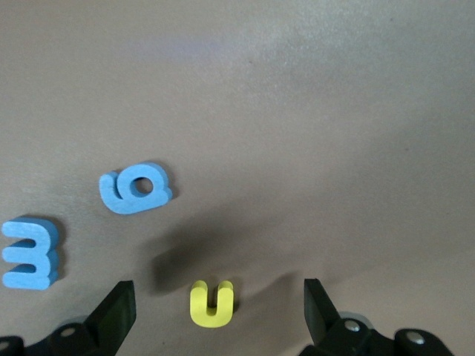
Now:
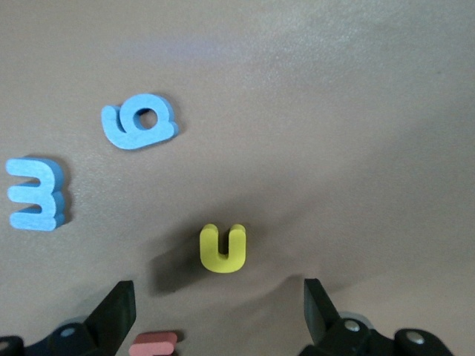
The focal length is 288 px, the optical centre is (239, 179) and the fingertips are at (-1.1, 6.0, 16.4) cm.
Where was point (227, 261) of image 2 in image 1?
[215, 317]
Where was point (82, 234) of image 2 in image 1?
[74, 289]
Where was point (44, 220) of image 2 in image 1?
[37, 279]
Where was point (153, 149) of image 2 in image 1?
[148, 213]
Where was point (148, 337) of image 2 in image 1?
out of view
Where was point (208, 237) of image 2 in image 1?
[198, 296]
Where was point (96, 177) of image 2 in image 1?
[91, 236]
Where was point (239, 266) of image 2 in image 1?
[227, 320]
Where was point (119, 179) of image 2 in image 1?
[114, 239]
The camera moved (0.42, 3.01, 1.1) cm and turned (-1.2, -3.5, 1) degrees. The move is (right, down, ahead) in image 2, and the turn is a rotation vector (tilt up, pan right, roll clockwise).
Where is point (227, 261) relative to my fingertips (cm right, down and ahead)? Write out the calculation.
Same point in image 1: (215, 317)
Lens distortion: small
Without the rotation = (215, 317) rotated by (1.2, 3.5, -1) degrees = (235, 310)
Disparity in y = 310 - 261 = 49 px
Pixels from centre = 310 - 179 = 131 px
Depth = (focal length * move down - pixels from centre * move ahead) / disparity = (288 * 3.01 - 131 * 1.1) / 49 = (866.88 - 144.1) / 49 = 722.78 / 49 = 14.8 cm
Right of the camera = (x - centre x) * depth / focal length = (227 - 239) * 14.8 / 288 = -0.6 cm
Down from the camera = (y - centre y) * depth / focal length = (261 - 179) * 14.8 / 288 = 4.2 cm
Offset = (right, down, depth) - fingertips = (-0.6, 4.2, 14.8) - (-1.1, 6.0, 16.4) = (0.5, -1.8, -1.6) cm
Between the fingers? no
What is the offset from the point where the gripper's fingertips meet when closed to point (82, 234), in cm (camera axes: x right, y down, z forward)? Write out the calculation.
Same point in image 1: (74, 289)
Lens distortion: small
Without the rotation = (74, 289) rotated by (1.2, 3.5, -1) degrees = (100, 281)
Disparity in y = 281 - 234 = 47 px
Pixels from centre = 281 - 179 = 102 px
Depth = (focal length * move down - pixels from centre * move ahead) / disparity = (288 * 3.01 - 102 * 1.1) / 47 = (866.88 - 112.2) / 47 = 754.68 / 47 = 16.1 cm
Right of the camera = (x - centre x) * depth / focal length = (82 - 239) * 16.1 / 288 = -8.8 cm
Down from the camera = (y - centre y) * depth / focal length = (234 - 179) * 16.1 / 288 = 3.1 cm
Offset = (right, down, depth) - fingertips = (-8.8, 3.1, 16.1) - (-1.1, 6.0, 16.4) = (-7.7, -2.9, -0.3) cm
Between the fingers? no
